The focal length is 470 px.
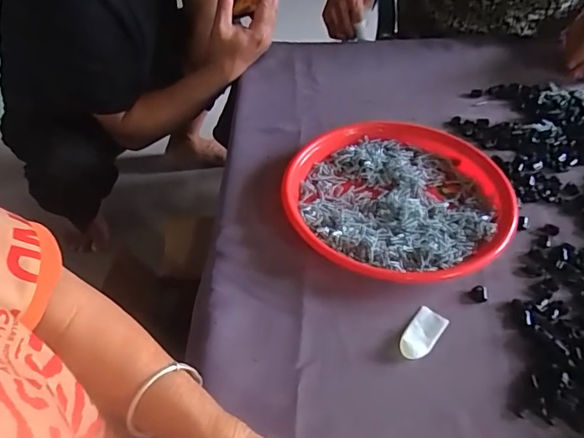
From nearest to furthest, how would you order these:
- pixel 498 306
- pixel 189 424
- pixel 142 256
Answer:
pixel 189 424 → pixel 498 306 → pixel 142 256

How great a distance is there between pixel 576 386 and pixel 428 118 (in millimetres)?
383

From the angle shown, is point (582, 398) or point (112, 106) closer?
point (582, 398)

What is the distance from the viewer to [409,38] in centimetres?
80.0

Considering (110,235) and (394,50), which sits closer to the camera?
(394,50)

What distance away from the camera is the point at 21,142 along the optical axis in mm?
897

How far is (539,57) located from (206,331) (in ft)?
2.030

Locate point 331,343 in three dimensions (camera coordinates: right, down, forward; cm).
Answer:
(3.4, 11.2, 42.6)

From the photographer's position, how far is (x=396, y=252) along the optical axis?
478 millimetres

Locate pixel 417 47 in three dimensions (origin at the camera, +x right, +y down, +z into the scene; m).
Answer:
(0.201, -0.277, 0.777)

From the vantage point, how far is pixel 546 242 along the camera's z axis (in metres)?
0.499

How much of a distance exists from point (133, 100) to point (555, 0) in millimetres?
657

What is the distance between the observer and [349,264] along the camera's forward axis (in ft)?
1.506

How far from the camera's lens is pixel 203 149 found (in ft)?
4.285

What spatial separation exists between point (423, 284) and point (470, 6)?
20.44 inches

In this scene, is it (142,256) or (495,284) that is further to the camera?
(142,256)

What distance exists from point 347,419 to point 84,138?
647 millimetres

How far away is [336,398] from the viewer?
0.393 metres

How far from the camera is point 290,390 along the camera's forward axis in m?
0.395

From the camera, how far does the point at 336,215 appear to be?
514mm

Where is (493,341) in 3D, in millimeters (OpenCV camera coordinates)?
(176, 108, 429)

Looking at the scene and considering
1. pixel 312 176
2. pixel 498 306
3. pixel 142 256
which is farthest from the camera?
pixel 142 256

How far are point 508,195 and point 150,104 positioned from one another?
53.0 cm
